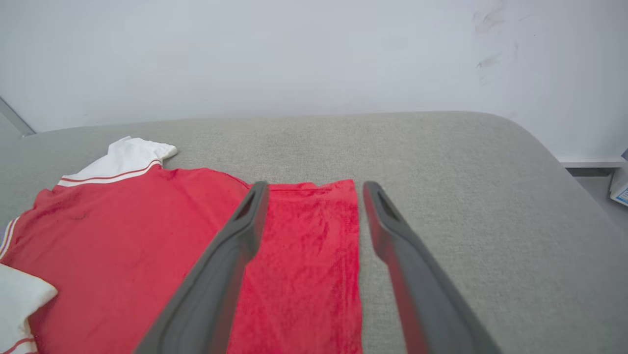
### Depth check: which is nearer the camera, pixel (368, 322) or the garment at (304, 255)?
pixel (368, 322)

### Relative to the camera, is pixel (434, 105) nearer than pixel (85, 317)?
no

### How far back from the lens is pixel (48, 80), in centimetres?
64

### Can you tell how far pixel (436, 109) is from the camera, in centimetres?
60

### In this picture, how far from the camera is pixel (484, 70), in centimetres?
53

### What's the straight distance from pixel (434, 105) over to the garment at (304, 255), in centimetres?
54

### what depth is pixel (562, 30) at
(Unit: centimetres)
46

